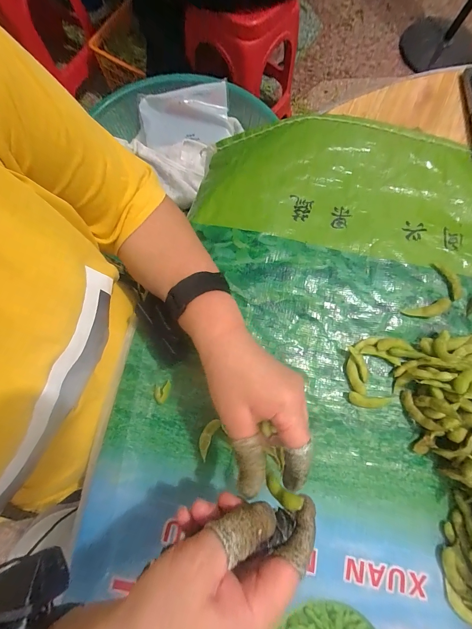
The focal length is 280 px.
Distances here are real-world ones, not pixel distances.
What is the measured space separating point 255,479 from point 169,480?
4.71 inches

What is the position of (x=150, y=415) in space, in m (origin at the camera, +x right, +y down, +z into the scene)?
(-0.090, 0.107, 0.291)

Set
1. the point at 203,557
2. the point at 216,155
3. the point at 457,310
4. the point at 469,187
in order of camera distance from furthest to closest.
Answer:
1. the point at 216,155
2. the point at 469,187
3. the point at 457,310
4. the point at 203,557

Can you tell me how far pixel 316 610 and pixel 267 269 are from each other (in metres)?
0.340

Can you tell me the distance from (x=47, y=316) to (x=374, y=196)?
379 mm

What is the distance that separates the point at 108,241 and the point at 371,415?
33.5 cm

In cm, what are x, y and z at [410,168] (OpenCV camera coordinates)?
(22.7, -19.0, 35.8)

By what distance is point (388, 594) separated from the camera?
0.865 ft

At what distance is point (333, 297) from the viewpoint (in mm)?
320

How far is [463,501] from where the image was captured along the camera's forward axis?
0.275m

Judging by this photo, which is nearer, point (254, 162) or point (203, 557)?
point (203, 557)

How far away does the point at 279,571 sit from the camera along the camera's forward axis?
168 millimetres

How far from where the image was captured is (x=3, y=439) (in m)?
0.184

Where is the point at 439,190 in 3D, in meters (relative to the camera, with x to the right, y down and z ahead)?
(0.264, -0.162, 0.357)

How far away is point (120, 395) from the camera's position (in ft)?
0.959

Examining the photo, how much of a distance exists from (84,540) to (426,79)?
2.323ft

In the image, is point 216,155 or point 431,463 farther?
point 216,155

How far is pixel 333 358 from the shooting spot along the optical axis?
0.308 m

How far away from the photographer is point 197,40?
97.7 centimetres

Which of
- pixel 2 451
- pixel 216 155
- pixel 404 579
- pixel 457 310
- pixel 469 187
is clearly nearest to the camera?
pixel 2 451

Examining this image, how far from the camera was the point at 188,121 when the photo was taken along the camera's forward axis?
557mm

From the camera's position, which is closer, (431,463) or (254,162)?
(431,463)

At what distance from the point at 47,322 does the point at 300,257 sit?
10.26 inches
